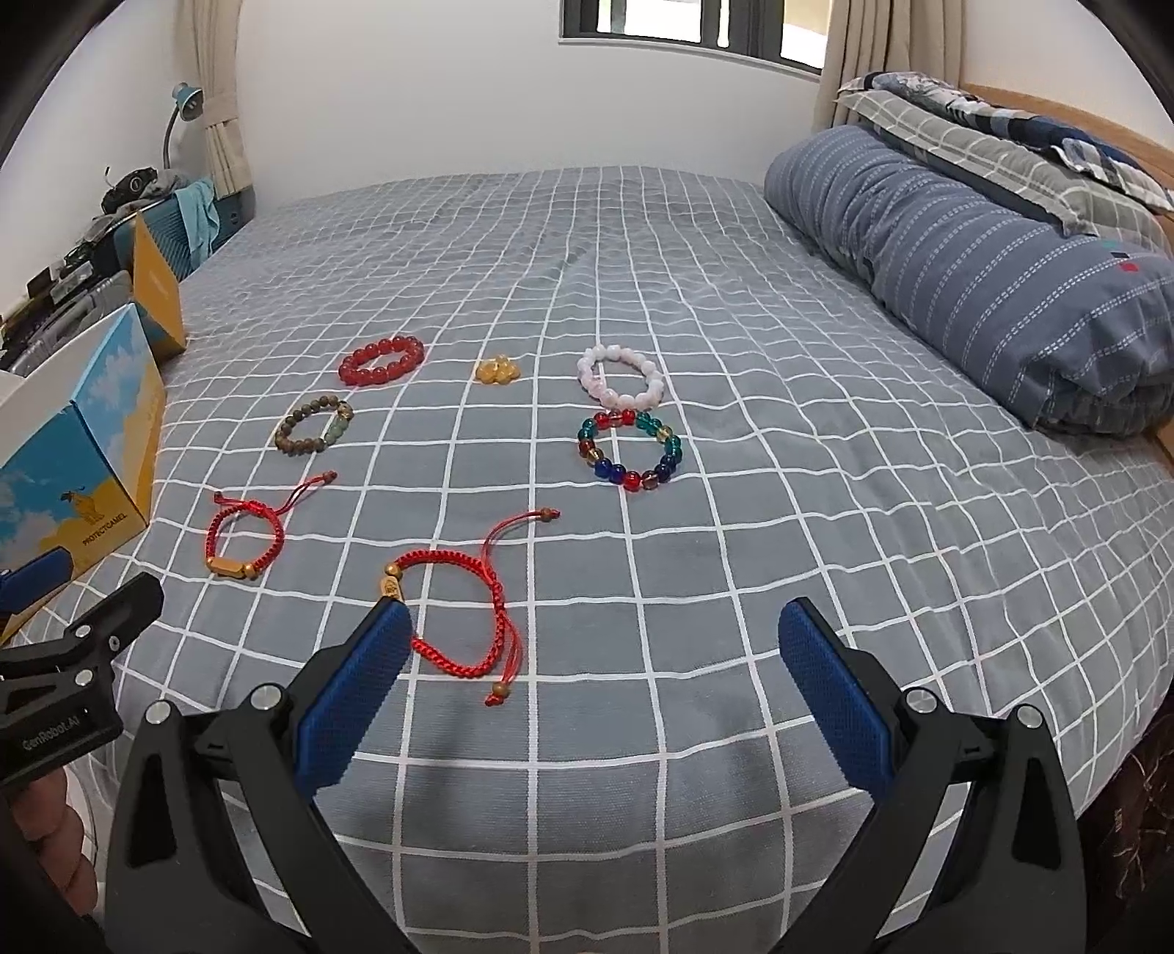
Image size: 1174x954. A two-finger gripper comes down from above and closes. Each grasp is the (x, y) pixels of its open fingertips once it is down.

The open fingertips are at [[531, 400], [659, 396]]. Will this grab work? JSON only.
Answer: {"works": false, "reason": "slips"}

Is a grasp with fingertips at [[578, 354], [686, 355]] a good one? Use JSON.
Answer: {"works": false, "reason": "slips"}

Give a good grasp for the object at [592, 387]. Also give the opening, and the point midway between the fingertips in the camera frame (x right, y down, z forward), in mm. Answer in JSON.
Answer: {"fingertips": [[564, 376], [674, 382]], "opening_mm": 82, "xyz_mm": [15, -73, 329]}

